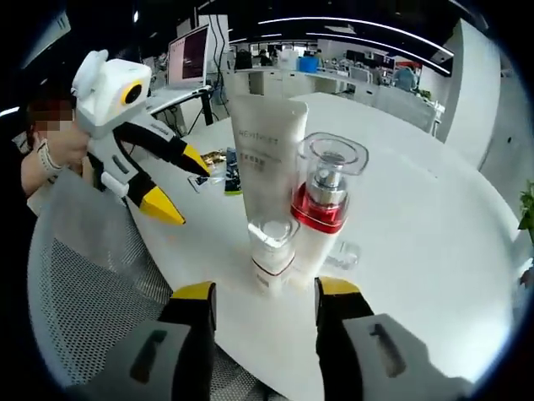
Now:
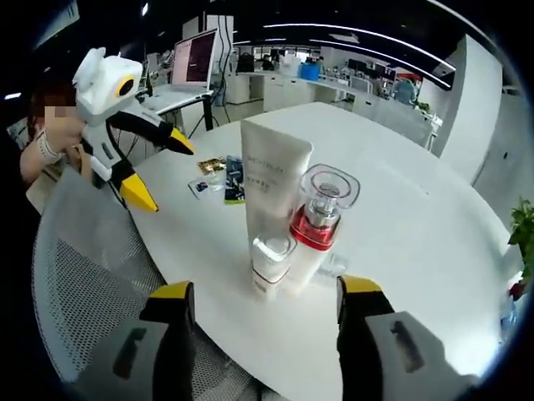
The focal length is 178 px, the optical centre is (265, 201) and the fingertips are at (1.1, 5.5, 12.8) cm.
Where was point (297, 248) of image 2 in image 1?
[300, 231]
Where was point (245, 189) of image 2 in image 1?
[239, 169]
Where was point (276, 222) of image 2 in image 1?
[274, 203]
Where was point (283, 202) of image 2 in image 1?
[281, 179]
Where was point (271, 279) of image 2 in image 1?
[273, 271]
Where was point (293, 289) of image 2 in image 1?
[300, 281]
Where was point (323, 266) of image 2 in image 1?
[332, 255]
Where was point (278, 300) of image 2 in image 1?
[285, 293]
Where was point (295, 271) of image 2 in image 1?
[301, 260]
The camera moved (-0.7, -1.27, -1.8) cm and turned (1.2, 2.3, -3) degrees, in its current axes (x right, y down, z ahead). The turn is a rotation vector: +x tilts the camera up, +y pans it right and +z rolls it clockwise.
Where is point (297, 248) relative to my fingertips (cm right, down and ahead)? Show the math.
In image 1: (300, 231)
Lens distortion: small
Without the rotation = (300, 231) rotated by (-1.2, -2.3, 3) degrees = (291, 236)
Parallax in y = 236 − 248 = -12 px
Pixels from centre = 236 − 201 = 35 px
Depth = (focal length × move down − pixels from centre × move ahead) / parallax = (178 × (-1.27) − 35 × (-1.8)) / (-12) = (-226.06 − (-63)) / (-12) = -163.06 / (-12) = 13.6 cm
Right of the camera = (x − centre x) × depth / focal length = (297 − 265) × 13.6 / 178 = 2.4 cm
Down from the camera = (y − centre y) × depth / focal length = (248 − 201) × 13.6 / 178 = 3.6 cm
Offset = (right, down, depth) − fingertips = (2.4, 3.6, 13.6) − (1.1, 5.5, 12.8) = (1.3, -1.9, 0.8) cm
Between the fingers? no
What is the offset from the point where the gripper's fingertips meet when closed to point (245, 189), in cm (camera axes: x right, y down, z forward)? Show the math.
In image 1: (239, 169)
Lens distortion: small
Without the rotation = (239, 169) rotated by (-1.2, -2.3, 3) degrees = (233, 171)
Parallax in y = 171 − 189 = -18 px
Pixels from centre = 171 − 201 = -30 px
Depth = (focal length × move down − pixels from centre × move ahead) / parallax = (178 × (-1.27) − (-30) × (-1.8)) / (-18) = (-226.06 − 54) / (-18) = -280.06 / (-18) = 15.6 cm
Right of the camera = (x − centre x) × depth / focal length = (245 − 265) × 15.6 / 178 = -1.8 cm
Down from the camera = (y − centre y) × depth / focal length = (189 − 201) × 15.6 / 178 = -1.1 cm
Offset = (right, down, depth) − fingertips = (-1.8, -1.1, 15.6) − (1.1, 5.5, 12.8) = (-2.9, -6.6, 2.8) cm
Between the fingers? no
